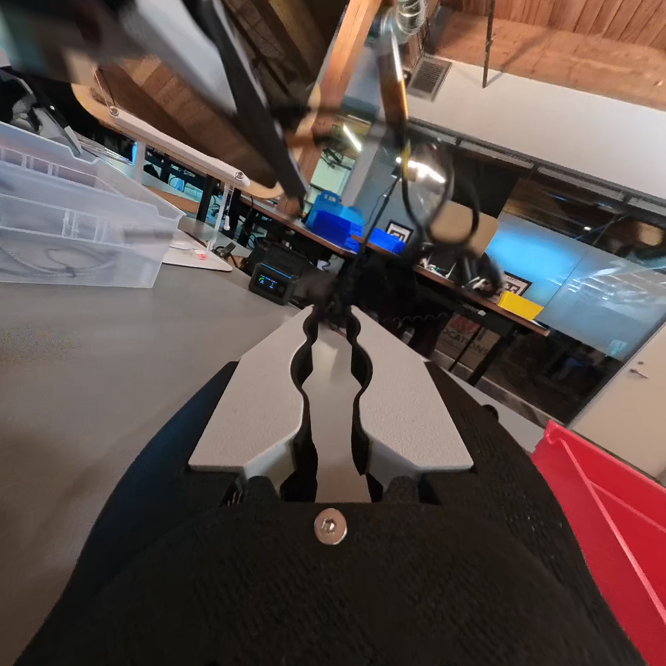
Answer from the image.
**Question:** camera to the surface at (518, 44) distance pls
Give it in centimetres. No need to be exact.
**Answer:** 290 cm or so.

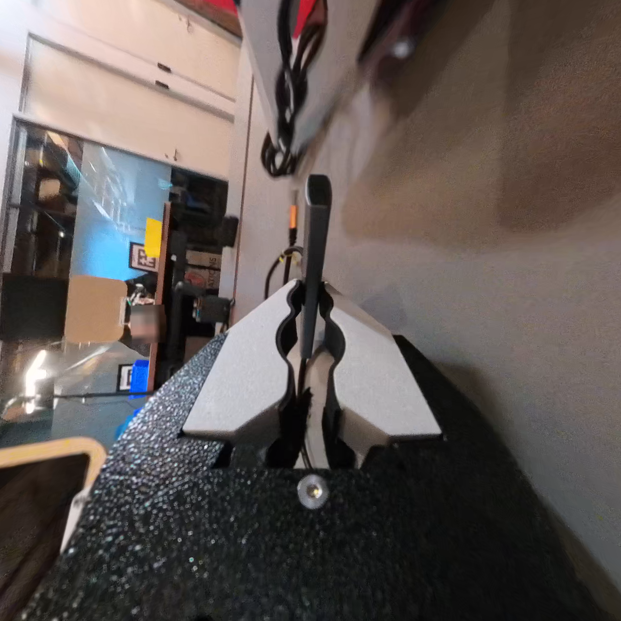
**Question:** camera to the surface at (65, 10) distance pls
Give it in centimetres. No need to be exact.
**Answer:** 298 cm or so.

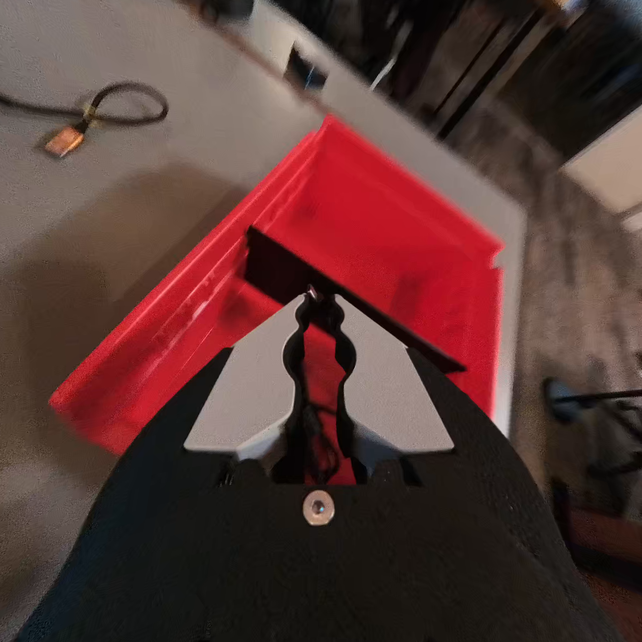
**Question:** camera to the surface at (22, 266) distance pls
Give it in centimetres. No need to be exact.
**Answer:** 20 cm or so.

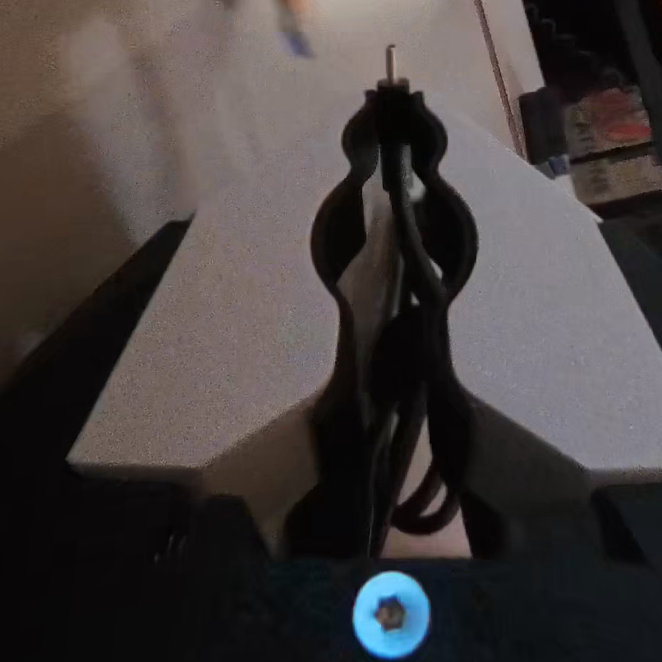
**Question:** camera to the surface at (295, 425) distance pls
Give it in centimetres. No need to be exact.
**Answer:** 7 cm or so.

